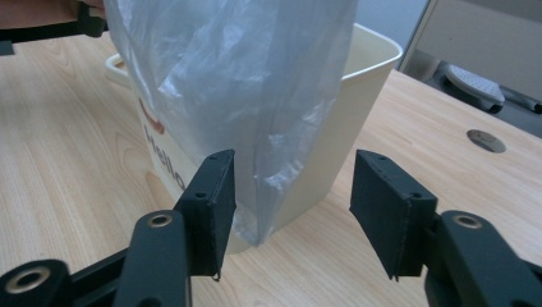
the bin wall seen at column 344, row 120 distance to camera - 19.6 cm
depth at the bag seen at column 256, row 96 - 11.4 cm
line length the bag seen at column 256, row 96 to the bin wall seen at column 344, row 120 - 10.0 cm
point-to-point distance the point at column 217, row 283–the point at column 413, row 125 - 32.8 cm
Euclidean the point at column 417, row 14–the point at column 348, row 292 - 150.1 cm
